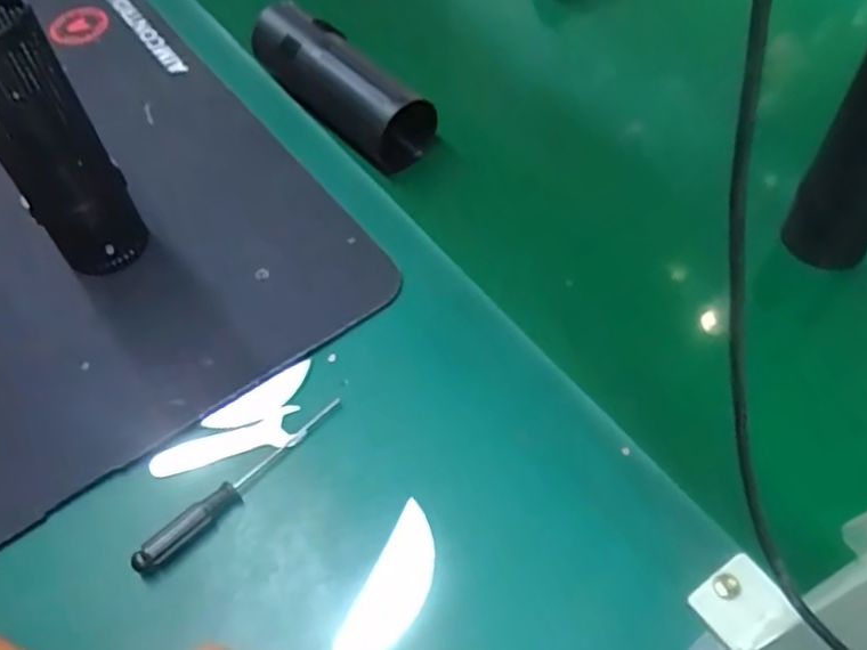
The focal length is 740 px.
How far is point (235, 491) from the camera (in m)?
0.389
